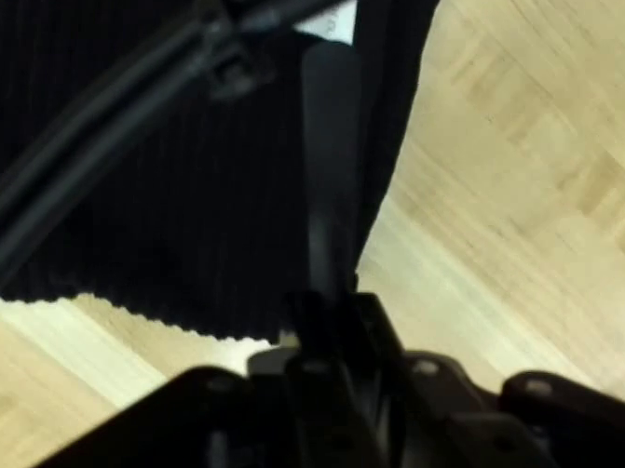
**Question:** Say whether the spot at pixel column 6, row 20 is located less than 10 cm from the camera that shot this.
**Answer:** no

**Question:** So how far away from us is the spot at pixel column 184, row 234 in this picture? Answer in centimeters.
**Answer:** 27

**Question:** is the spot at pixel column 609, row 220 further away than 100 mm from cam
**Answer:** yes

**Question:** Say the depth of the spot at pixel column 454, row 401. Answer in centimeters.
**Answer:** 12

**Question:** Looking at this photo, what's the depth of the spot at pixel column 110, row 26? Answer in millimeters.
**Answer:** 251

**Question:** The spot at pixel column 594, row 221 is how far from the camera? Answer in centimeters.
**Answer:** 34

